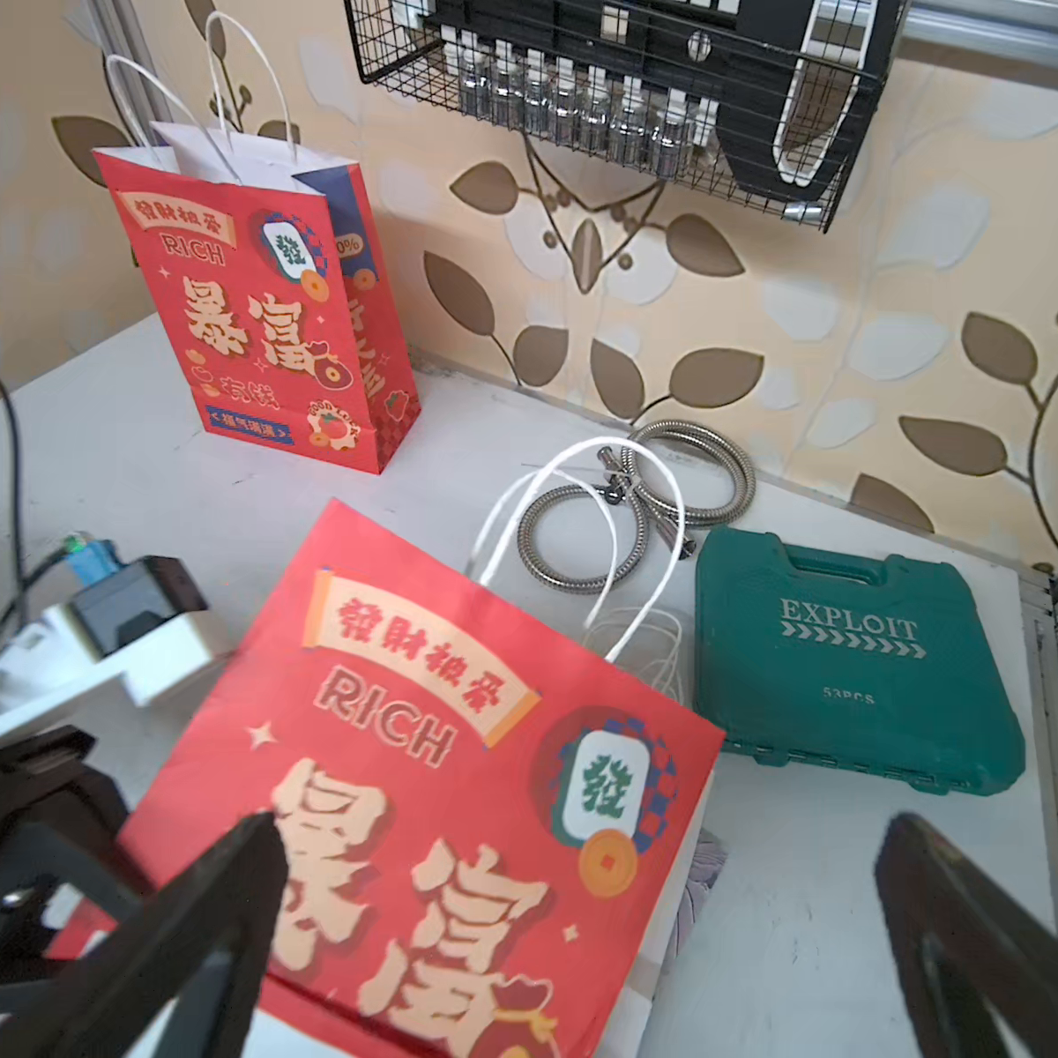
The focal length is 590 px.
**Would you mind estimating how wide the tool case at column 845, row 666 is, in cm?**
25.5 centimeters

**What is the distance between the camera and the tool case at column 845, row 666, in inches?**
18.8 inches

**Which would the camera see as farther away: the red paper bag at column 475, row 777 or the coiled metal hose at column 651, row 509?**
the coiled metal hose

